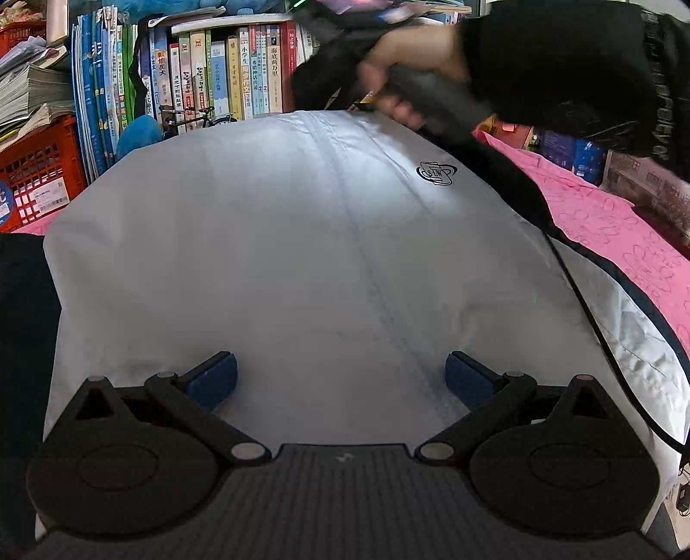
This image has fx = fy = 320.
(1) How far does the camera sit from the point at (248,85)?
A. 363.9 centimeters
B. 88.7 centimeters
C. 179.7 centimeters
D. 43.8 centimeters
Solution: D
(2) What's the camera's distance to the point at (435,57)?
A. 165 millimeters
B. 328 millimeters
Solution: A
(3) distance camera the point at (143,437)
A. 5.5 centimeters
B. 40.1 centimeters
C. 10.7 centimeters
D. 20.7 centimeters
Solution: A
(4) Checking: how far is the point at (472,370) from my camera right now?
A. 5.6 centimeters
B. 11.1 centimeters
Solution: B
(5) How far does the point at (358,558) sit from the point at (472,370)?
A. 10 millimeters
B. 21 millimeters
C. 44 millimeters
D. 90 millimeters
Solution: D
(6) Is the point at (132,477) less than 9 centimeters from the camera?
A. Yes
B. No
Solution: A
